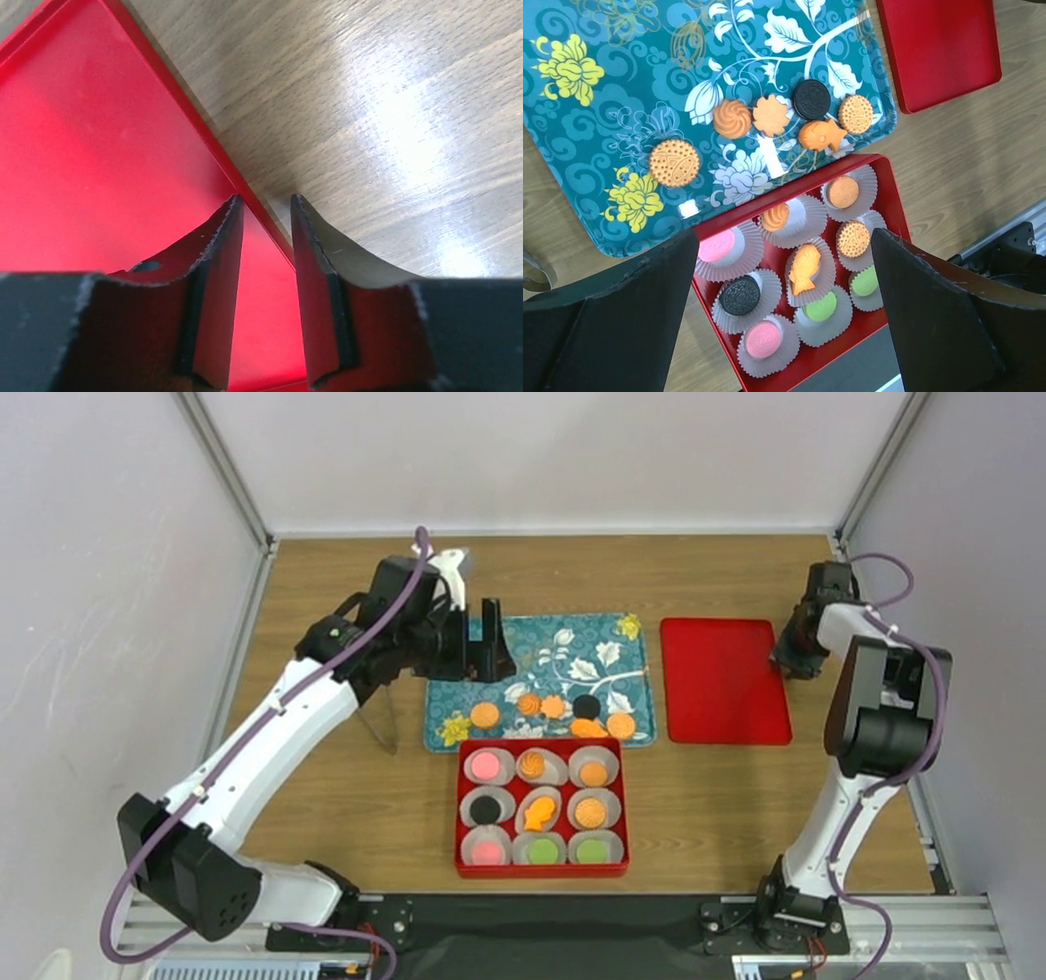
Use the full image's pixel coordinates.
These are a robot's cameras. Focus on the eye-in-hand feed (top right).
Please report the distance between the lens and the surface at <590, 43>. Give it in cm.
28.9 cm
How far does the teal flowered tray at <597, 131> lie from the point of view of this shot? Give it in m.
0.300 m
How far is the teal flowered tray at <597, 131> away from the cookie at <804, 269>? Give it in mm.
264 mm
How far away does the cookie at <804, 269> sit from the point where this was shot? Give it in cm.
38.4 cm
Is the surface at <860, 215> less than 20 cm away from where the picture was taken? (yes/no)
No
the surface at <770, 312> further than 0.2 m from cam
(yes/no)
Yes
